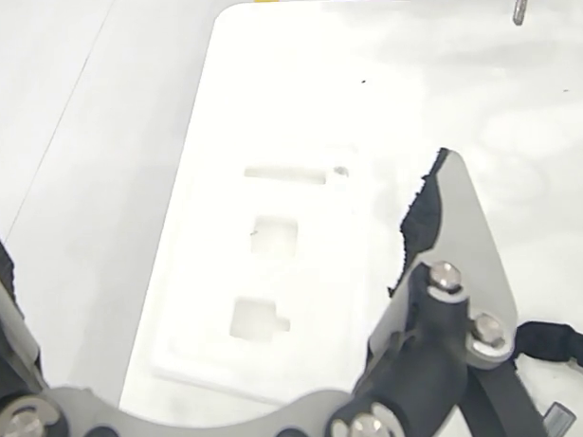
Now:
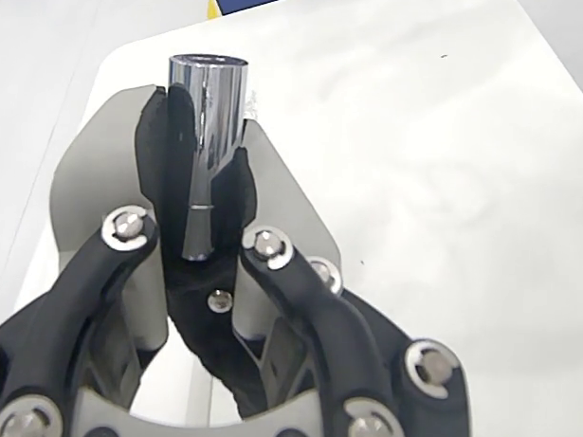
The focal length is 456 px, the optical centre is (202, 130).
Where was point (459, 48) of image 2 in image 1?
[579, 87]
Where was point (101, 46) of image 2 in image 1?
out of view
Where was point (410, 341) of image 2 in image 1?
on the gripper
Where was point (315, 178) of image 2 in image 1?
hidden
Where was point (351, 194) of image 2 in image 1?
[482, 196]
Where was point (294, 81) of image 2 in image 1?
[424, 82]
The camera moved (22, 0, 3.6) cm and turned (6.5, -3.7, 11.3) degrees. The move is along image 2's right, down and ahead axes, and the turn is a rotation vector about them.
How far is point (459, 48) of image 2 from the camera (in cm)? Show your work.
Same point in image 1: (579, 87)
Lens distortion: too large to triangulate
Depth by eye ≈ 51.2 cm
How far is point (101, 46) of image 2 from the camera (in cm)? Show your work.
Same point in image 1: out of view, so can't triangulate
Depth by eye ≈ 199.3 cm
